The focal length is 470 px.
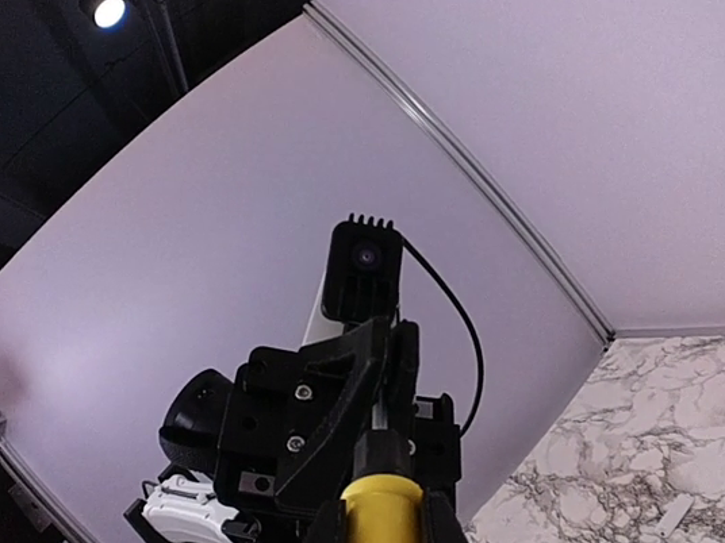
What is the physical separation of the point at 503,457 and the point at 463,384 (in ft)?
0.58

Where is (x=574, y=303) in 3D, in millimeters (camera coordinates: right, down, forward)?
(451, 67, 925)

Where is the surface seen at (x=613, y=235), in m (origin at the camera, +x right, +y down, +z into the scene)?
(0.432, -0.063, 0.724)

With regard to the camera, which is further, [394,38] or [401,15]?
[394,38]

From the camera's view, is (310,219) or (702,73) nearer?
(702,73)

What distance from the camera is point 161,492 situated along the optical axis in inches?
16.28

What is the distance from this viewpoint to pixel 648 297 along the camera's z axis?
2.440 ft

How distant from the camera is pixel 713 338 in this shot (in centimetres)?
59.6

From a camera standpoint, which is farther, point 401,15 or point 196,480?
point 401,15

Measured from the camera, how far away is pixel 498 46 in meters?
0.63

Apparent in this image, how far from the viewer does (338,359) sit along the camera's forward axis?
0.15 meters

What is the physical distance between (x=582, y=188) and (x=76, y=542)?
3.565 feet

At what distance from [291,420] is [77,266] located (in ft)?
2.41

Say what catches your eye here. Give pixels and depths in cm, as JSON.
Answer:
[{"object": "screwdriver", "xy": [382, 540], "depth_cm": 7.8}]

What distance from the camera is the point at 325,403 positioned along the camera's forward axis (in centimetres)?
17.2

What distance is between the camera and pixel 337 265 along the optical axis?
0.749 ft

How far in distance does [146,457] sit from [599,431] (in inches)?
30.15

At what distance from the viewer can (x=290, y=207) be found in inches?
32.50
